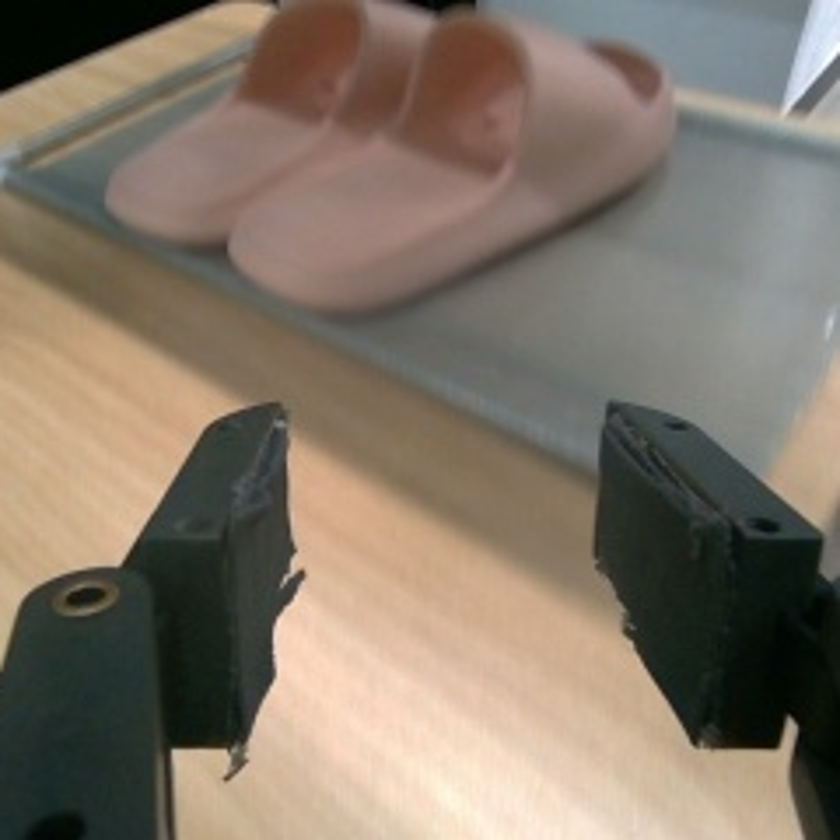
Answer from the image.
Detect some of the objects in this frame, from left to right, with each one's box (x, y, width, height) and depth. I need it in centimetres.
- pink slide sandal: [105, 0, 329, 245]; 41.2 cm
- pink slide sandal: [228, 14, 448, 301]; 39.0 cm

